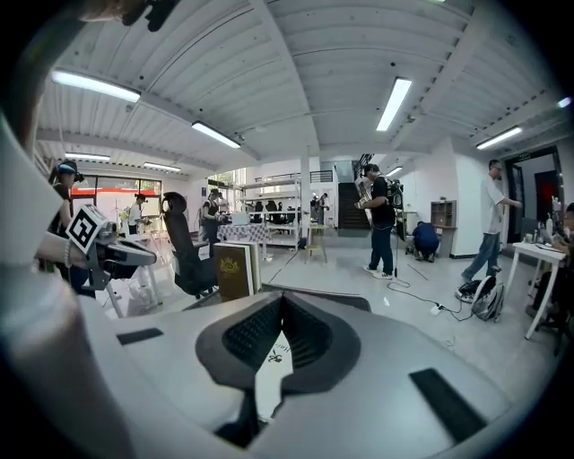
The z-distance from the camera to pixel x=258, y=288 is 55.8cm.
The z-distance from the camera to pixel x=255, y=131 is 267.0cm.
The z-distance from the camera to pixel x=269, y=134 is 287.4cm.
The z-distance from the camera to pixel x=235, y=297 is 49.8cm.
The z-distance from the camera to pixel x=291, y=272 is 219.3cm.
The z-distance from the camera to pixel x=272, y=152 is 385.2cm.
